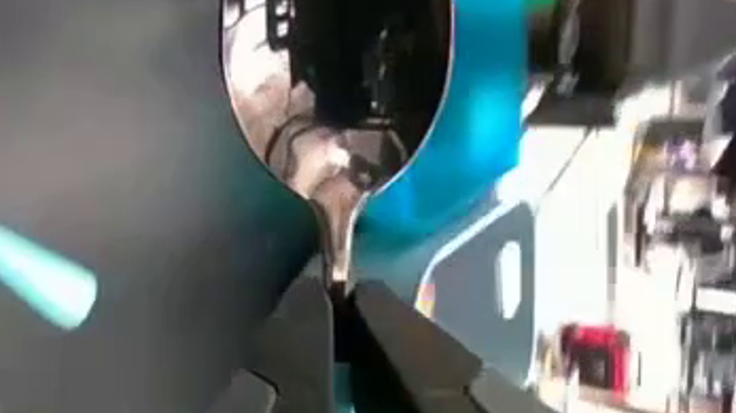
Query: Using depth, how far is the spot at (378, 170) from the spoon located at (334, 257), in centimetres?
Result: 1.6 centimetres
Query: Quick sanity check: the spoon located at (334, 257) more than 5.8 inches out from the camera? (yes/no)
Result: no
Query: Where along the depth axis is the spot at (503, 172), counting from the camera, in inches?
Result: 19.1 inches
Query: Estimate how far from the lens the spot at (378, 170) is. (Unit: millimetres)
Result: 113 millimetres
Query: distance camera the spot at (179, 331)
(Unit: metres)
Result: 0.296 metres
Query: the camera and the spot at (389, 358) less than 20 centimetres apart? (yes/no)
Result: yes
